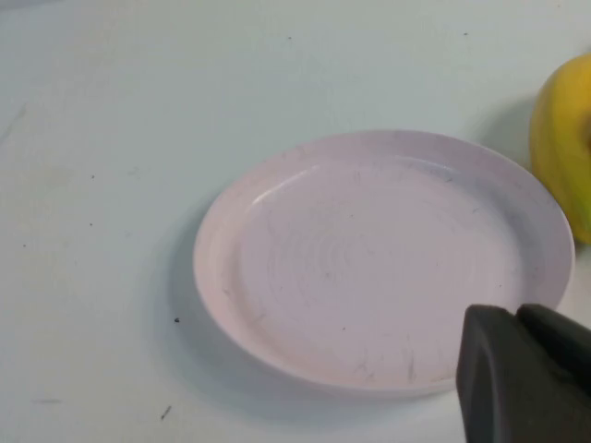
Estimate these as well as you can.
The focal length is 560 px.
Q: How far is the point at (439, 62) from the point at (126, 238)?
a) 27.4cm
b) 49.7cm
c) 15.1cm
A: a)
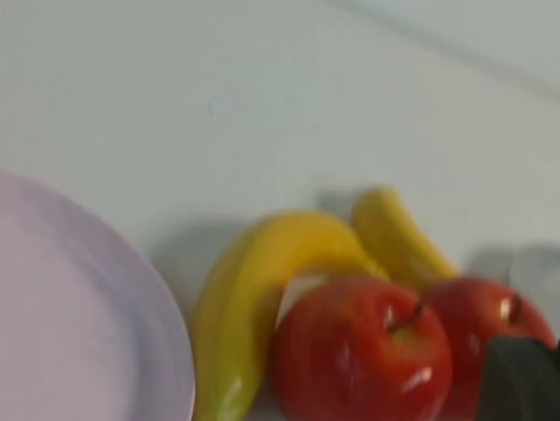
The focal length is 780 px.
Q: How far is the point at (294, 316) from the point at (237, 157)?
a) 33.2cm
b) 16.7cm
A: b)
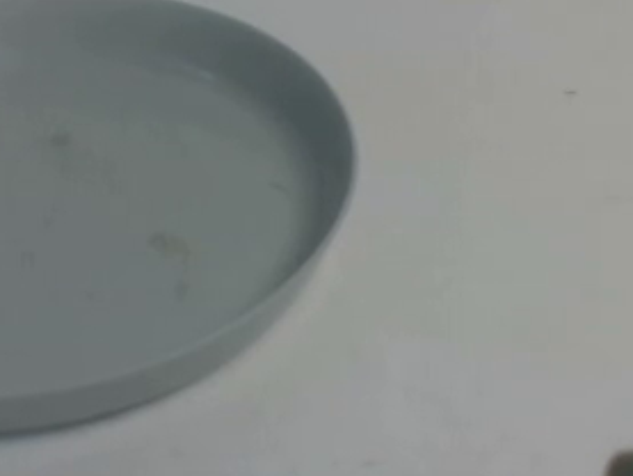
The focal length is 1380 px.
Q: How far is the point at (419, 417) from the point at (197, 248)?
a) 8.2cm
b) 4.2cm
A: a)
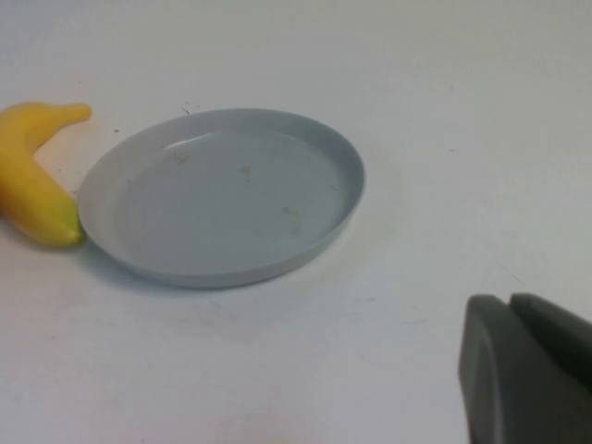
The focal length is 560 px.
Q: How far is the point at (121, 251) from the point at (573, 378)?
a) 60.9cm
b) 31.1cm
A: b)
